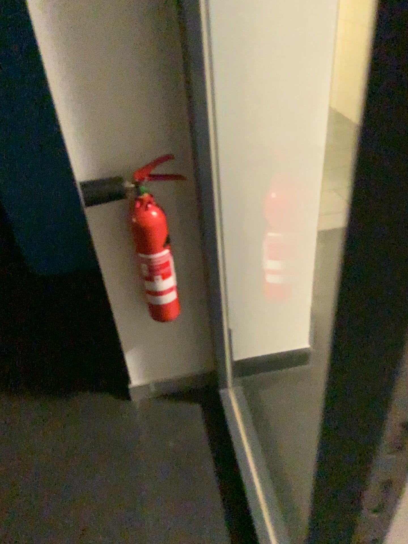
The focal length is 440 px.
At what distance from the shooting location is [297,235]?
4.74ft

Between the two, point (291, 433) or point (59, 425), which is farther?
point (59, 425)

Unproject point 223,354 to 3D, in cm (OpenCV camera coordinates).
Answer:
(7, 30, 153)

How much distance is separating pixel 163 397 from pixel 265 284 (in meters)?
0.60

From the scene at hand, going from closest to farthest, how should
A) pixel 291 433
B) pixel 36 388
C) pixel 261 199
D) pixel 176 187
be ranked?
pixel 176 187
pixel 261 199
pixel 291 433
pixel 36 388

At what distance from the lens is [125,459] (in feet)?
4.93

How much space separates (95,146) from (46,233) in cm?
125

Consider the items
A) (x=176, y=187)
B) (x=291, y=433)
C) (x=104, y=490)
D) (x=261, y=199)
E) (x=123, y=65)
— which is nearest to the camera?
(x=123, y=65)

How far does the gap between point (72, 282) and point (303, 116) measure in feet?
5.18

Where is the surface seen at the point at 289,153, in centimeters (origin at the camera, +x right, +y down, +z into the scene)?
(25, -32, 127)

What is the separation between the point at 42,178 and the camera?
2104mm

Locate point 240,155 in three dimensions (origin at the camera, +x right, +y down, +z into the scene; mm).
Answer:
(103, -310, 1241)

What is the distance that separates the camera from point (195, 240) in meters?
1.36

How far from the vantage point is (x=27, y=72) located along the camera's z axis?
1821 mm

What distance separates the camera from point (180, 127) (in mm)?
1152

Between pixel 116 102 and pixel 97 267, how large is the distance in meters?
0.57

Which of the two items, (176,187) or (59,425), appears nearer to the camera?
(176,187)

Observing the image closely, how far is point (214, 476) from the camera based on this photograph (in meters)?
1.44

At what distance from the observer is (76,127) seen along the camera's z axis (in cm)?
111

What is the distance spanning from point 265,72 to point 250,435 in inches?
44.1

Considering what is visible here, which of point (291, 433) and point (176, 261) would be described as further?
point (291, 433)

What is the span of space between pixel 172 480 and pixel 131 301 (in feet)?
1.93

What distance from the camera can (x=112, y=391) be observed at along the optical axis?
175 cm
